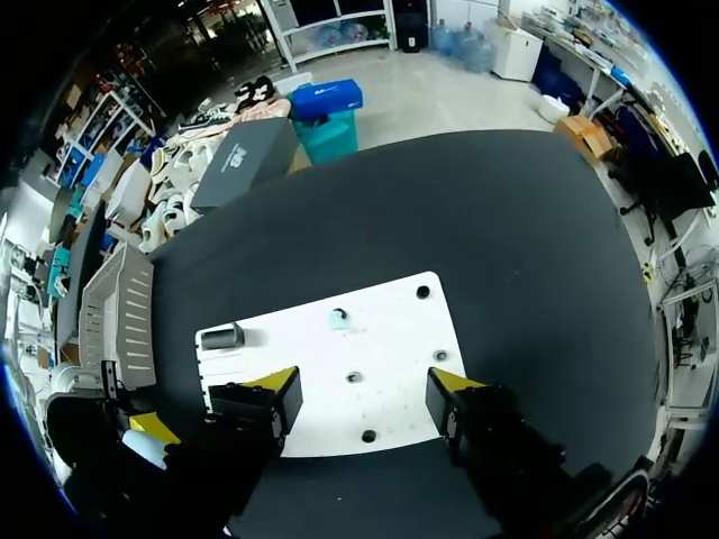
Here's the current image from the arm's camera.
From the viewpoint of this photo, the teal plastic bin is 36 in away.
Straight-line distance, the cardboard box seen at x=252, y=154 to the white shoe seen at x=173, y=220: 13 in.
